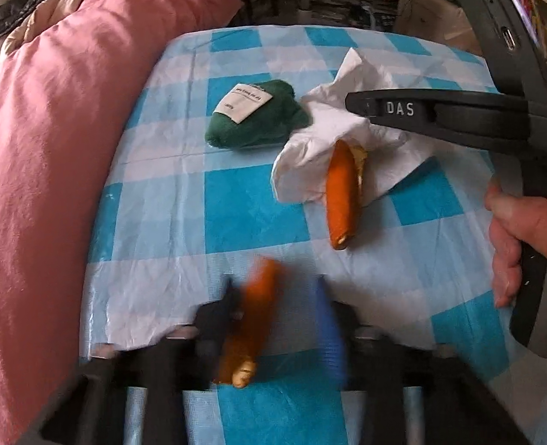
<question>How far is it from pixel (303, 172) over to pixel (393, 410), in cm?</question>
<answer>Around 12.1 centimeters</answer>
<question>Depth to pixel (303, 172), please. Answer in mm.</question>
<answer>Around 142 millimeters</answer>
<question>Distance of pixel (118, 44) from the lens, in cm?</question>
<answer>Around 19.7 centimeters</answer>
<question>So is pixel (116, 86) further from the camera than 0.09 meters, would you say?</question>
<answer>Yes</answer>
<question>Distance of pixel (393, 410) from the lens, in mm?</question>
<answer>Around 47 millimeters</answer>
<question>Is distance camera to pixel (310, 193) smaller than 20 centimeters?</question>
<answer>Yes</answer>
